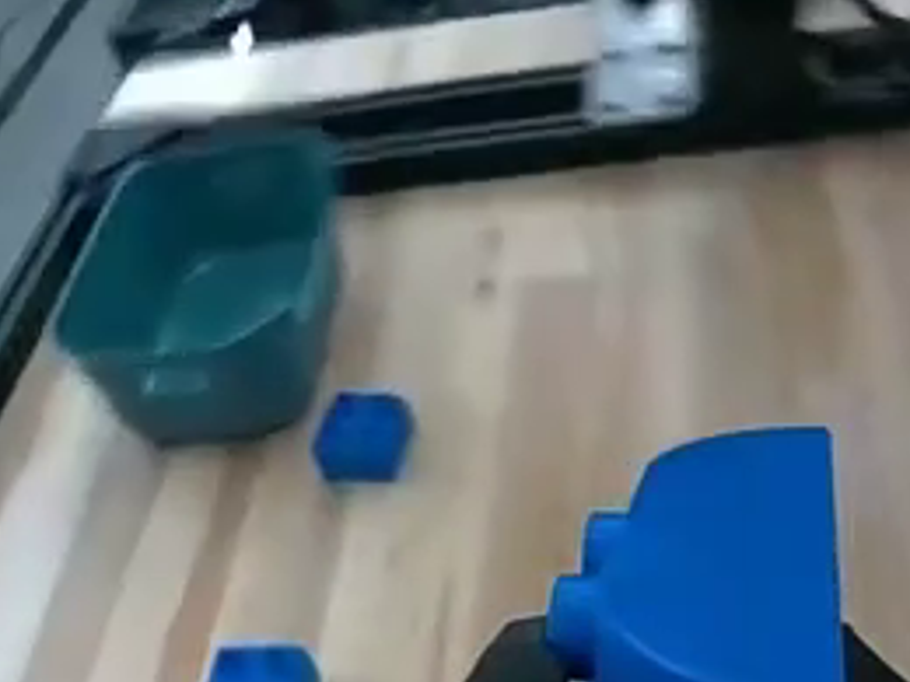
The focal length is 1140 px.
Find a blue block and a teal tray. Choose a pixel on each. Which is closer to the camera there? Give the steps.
Blue block: at (362, 438), depth ≈ 44.7 cm
Teal tray: at (208, 274), depth ≈ 55.9 cm
Depths: 44.7 < 55.9
Closer: blue block
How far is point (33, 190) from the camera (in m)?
2.386
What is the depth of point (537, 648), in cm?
9.8
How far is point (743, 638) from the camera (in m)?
0.086
